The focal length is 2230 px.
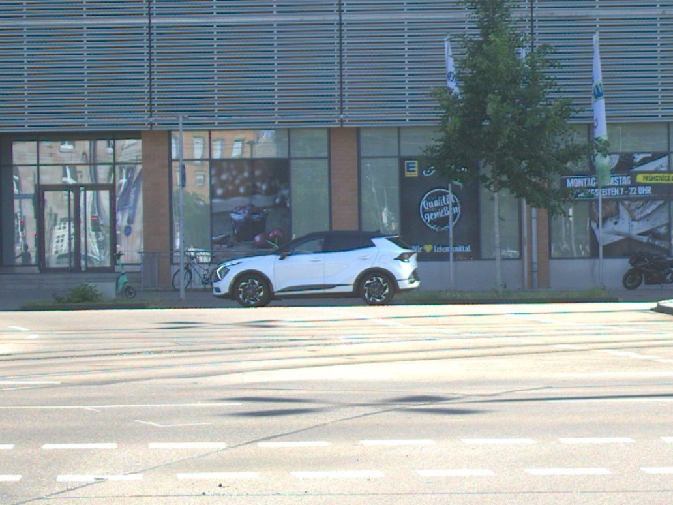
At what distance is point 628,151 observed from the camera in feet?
205

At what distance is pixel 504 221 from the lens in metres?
62.9

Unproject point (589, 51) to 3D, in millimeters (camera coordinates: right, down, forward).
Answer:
(7039, -5566, 62107)

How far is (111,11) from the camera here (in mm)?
63212

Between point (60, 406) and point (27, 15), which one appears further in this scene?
point (27, 15)

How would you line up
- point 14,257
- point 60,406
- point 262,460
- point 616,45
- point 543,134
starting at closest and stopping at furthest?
1. point 262,460
2. point 60,406
3. point 543,134
4. point 616,45
5. point 14,257

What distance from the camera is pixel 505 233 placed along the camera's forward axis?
62890mm

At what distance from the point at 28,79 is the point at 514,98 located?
16.8 meters

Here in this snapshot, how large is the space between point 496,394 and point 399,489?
6555 millimetres

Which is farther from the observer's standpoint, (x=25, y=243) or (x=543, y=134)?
(x=25, y=243)

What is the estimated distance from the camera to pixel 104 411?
688 inches

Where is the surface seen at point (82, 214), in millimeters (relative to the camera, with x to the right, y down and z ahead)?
(-7470, -1097, 66180)

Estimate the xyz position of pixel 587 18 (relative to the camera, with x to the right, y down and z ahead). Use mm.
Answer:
(7003, -6481, 62142)

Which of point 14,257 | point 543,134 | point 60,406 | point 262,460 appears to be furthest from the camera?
point 14,257

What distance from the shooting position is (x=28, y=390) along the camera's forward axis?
19.7 m

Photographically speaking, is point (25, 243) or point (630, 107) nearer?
point (630, 107)

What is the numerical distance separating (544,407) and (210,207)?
1820 inches

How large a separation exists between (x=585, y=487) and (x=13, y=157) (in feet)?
177

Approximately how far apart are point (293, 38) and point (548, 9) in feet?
23.6

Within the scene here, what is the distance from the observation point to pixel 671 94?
203 ft

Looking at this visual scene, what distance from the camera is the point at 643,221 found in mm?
62632

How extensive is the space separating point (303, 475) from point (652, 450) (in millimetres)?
2601

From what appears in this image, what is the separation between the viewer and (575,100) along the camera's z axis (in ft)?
173
